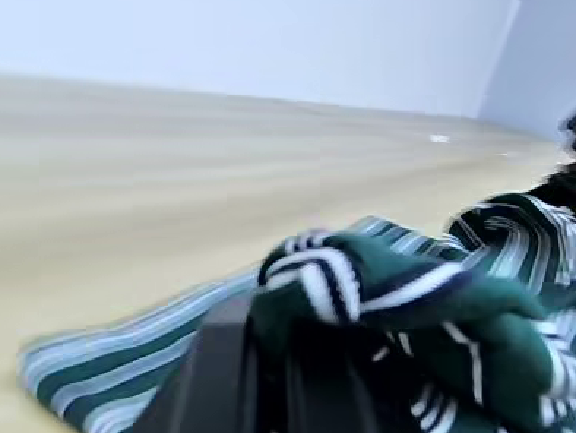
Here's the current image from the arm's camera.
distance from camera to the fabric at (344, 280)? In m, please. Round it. In this image, the depth of the fabric at (344, 280) is roughly 0.07 m.
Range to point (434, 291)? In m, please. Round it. In camera coordinates, point (434, 291) has a depth of 0.07 m.
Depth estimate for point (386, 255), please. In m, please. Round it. Point (386, 255) has a depth from the camera of 0.07 m.
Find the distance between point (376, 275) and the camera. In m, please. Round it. Point (376, 275) has a depth from the camera of 0.07 m.
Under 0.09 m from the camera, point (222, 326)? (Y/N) Y
